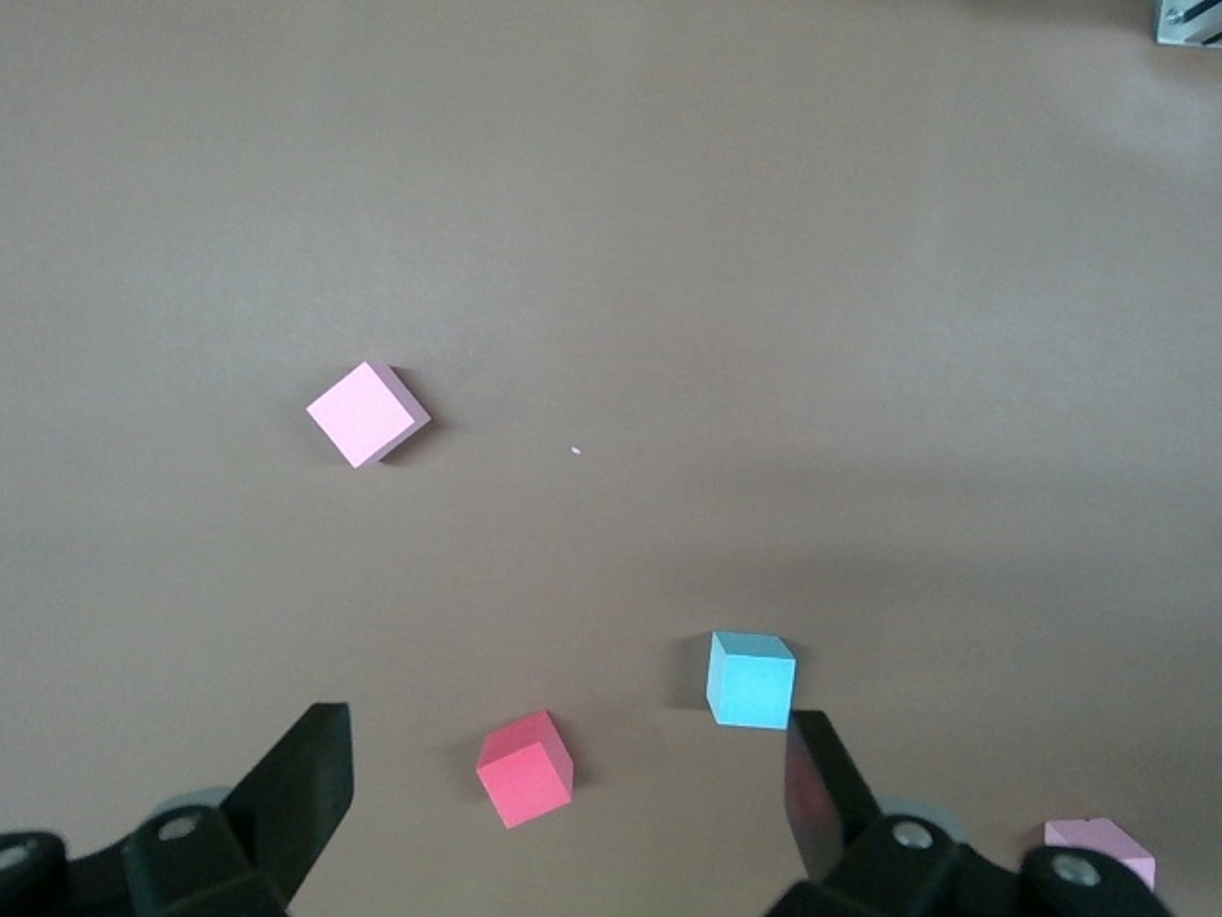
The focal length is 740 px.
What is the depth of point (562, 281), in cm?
62.7
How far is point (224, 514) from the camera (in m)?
0.64
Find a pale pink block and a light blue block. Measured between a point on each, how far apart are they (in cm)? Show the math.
Pale pink block: pixel (367, 411), depth ≈ 57.3 cm
Light blue block: pixel (753, 667), depth ≈ 60.6 cm
Offset across the image ≈ 36.8 cm
Depth offset = 60.6 − 57.3 = 3.3 cm
Total distance = √(offset across the image² + depth offset²) = √(36.8² + 3.3²) = 36.9 cm
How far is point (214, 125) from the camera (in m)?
0.60
